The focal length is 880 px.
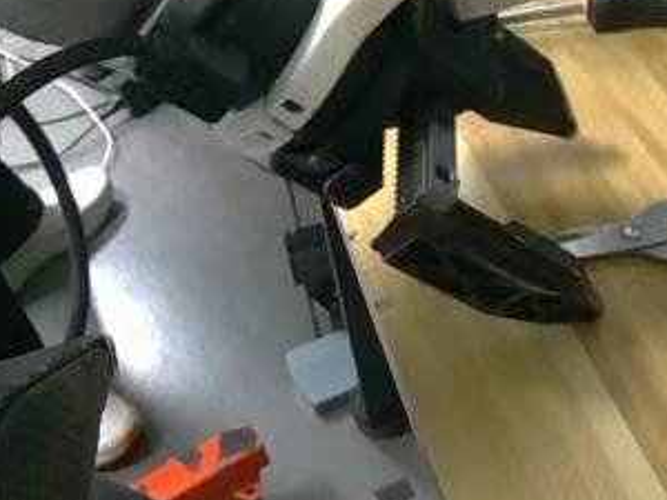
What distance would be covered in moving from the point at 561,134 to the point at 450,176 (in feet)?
0.288

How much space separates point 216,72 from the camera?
0.207 m

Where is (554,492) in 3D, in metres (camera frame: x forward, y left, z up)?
(0.227, -0.058, -0.064)

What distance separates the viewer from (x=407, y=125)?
24.1cm

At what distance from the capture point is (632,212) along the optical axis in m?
0.293

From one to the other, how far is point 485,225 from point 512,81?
0.055 meters

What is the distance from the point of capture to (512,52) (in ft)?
0.877

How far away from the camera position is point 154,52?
0.205 m

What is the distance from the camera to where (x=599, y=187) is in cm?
30.3

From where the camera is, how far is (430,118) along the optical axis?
0.234 m

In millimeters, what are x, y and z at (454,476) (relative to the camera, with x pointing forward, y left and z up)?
(235, -33, -62)

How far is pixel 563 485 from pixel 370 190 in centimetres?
9.7

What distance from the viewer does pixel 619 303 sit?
26.6 centimetres

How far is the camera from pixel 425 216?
0.225 metres

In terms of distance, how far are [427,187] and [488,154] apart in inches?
4.32

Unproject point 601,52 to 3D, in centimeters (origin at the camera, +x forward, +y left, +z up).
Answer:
(35.7, -10.9, 8.0)

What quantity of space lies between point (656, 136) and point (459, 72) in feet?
0.395
